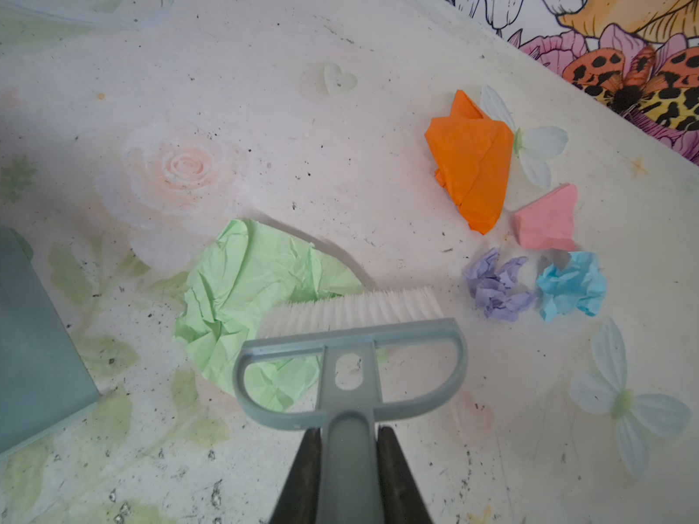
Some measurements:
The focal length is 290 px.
* **viewer distance to the spot at (321, 128):** 27 cm
* **depth at the spot at (188, 199):** 23 cm
* **distance between the spot at (147, 243) and the spot at (352, 285):** 15 cm
